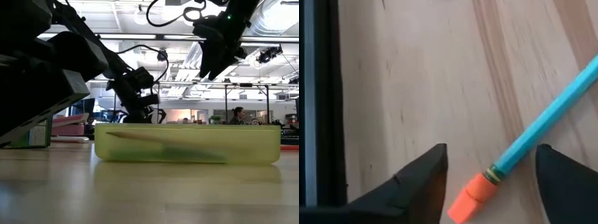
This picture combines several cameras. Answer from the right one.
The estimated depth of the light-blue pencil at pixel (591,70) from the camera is 10.9 cm.
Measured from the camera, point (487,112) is 12.4 cm away.
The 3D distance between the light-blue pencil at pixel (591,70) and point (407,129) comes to 9.2 cm.
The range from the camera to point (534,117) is 11.7 cm.
